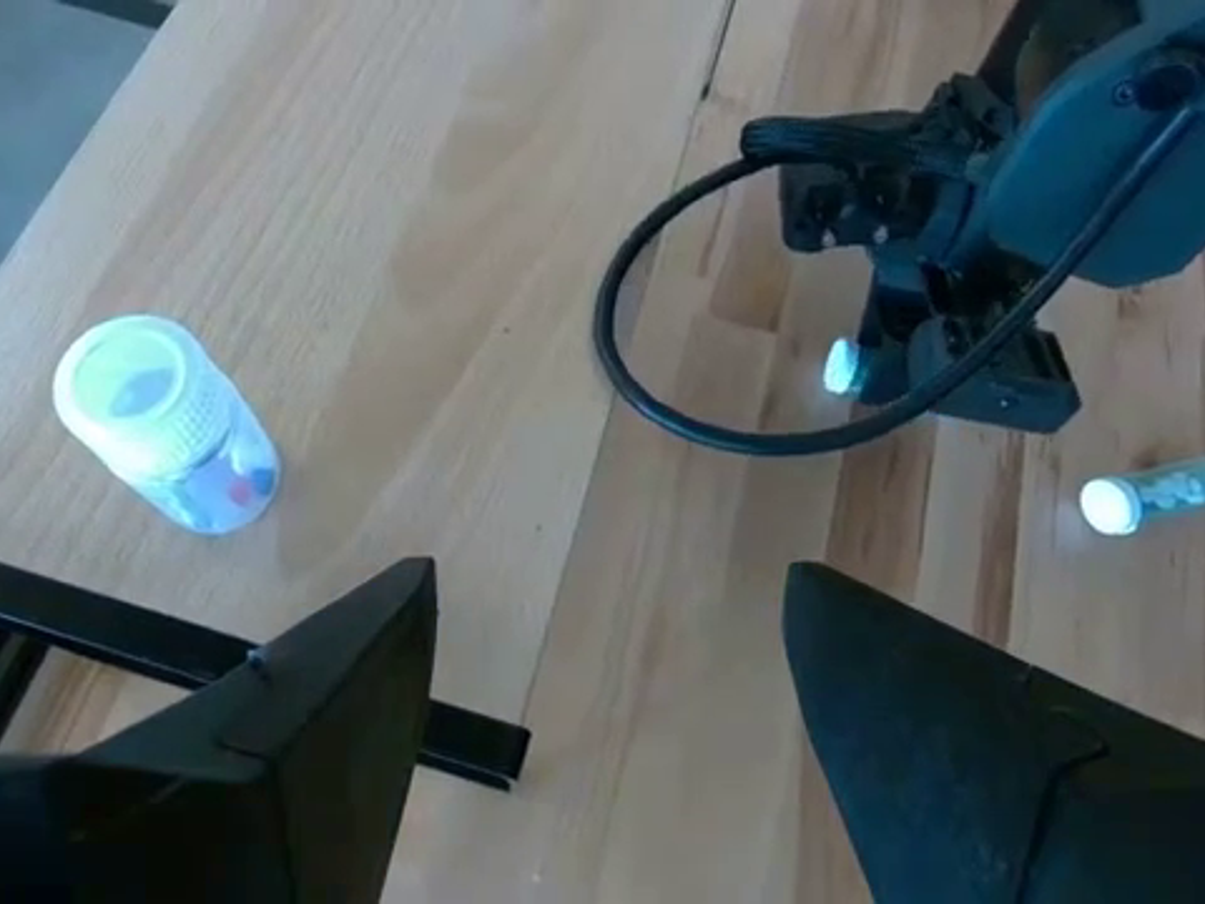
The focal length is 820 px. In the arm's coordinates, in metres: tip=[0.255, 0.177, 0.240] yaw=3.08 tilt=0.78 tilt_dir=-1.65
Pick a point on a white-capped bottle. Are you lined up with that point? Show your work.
White-capped bottle: at (159, 425)
Where the gripper would land if lowered vertically: (569, 757)
Error right in the image ≈ -0.089 m
Error up in the image ≈ 0.046 m
Image right, in the arm's axes = (cos(yaw), sin(yaw)) = (cos(3.08), sin(3.08)) = (-0.998, 0.062)
Image up, in the arm's axes = (-sin(yaw), cos(yaw)) = (-0.062, -0.998)
Move = error right * image right + error up * image up = -0.089 * (-0.998, 0.062) + 0.046 * (-0.062, -0.998) = (0.086, -0.051) m
Target = tip + move = (0.255, 0.177) + (0.086, -0.051) = (0.341, 0.126) m
Distance to move = sqrt(0.086^2 + (-0.051)^2) = 0.100 m
Lined up (within 0.02 m)? 0.100 >= 0.02, so no
